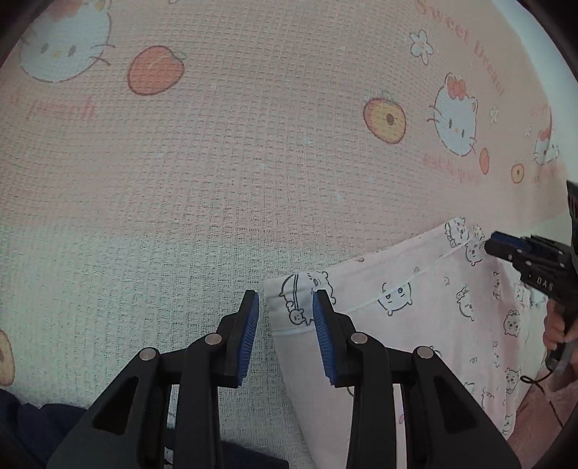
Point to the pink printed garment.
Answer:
(415, 325)

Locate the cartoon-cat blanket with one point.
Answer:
[217, 162]

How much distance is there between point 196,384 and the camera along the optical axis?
0.174 feet

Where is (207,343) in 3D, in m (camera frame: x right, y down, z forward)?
(-0.029, 0.039, 0.074)

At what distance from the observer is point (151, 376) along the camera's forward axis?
54 mm

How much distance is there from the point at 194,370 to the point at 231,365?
0.045ft

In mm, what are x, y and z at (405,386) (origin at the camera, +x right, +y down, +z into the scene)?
(45, 55, 60)

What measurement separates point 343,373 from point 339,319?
0.103ft

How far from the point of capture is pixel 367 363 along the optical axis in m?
0.062

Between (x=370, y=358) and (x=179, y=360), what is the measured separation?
0.228 feet

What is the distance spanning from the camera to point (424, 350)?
6.5cm

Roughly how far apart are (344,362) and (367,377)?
0.54 inches

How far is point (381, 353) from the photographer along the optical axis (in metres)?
0.066

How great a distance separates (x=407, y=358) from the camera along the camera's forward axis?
0.067 m

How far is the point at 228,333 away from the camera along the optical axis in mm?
85

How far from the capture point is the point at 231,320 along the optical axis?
9.4cm
